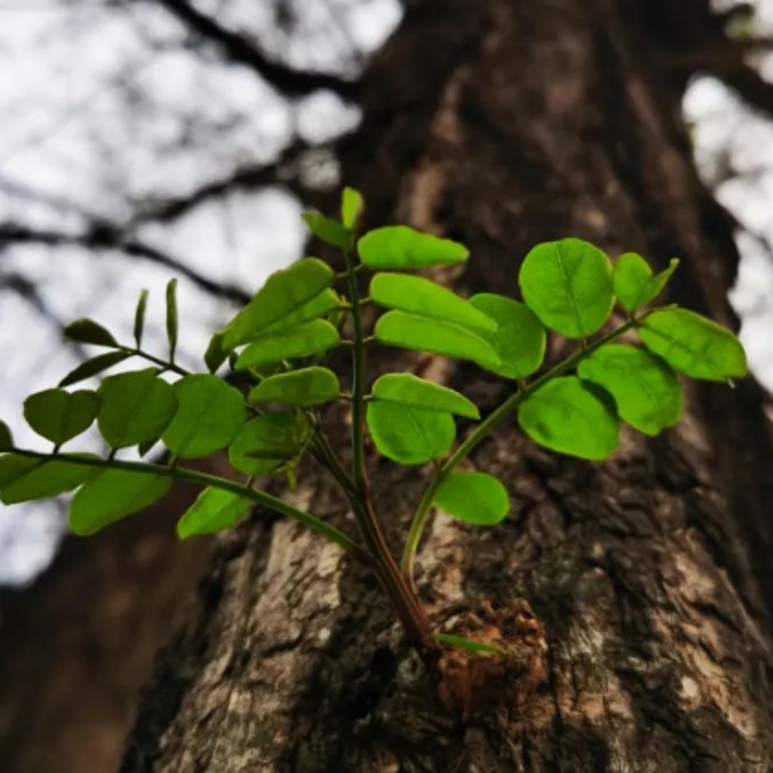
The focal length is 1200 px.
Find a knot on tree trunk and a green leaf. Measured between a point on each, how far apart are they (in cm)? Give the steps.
Knot on tree trunk: pixel (493, 669), depth: about 27.4 cm
Green leaf: pixel (427, 301), depth: about 23.5 cm
Gap in the image plane: about 8.3 cm
Depth gap = 27.4 - 23.5 = 3.9 cm
Distance = sqrt(gap in the image plane^2 + depth gap^2) = sqrt(8.3^2 + 3.9^2) = 9.2 cm
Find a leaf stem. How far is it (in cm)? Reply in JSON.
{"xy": [361, 488], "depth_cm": 24.8}
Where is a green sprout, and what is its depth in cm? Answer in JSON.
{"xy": [376, 409], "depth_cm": 26.2}
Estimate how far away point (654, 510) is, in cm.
36.9
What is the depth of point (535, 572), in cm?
33.2
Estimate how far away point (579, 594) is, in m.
0.323
